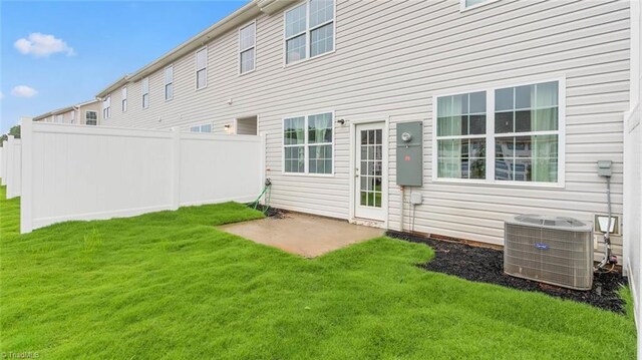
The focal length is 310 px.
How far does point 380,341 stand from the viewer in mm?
2344

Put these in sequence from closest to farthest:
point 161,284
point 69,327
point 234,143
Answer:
point 69,327
point 161,284
point 234,143

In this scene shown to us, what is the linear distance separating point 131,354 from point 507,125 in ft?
17.0

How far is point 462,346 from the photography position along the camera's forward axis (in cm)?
224

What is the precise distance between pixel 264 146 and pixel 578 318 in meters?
7.58

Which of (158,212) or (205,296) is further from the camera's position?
(158,212)

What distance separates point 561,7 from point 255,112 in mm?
7193

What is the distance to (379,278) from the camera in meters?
3.54

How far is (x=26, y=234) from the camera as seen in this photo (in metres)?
5.24

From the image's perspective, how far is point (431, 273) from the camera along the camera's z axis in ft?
12.0

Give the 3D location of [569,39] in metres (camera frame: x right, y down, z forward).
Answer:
(3.32, -1.88, 4.14)

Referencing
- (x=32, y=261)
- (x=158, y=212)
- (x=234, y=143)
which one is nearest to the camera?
(x=32, y=261)

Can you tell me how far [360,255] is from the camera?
442 cm

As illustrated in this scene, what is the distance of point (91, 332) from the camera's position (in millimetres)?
2439

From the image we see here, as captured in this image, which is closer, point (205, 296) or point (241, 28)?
point (205, 296)

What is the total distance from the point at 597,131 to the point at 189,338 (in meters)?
5.13

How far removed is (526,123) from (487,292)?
8.81 feet

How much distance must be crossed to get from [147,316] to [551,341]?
10.6ft

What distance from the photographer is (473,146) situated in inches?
196

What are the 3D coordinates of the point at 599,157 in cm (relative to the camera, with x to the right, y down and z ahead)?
(354, -28, 394)

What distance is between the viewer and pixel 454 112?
5.17 m

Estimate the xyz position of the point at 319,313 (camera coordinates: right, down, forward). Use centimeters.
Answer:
(-1, 118, 275)

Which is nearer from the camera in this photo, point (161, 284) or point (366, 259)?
point (161, 284)
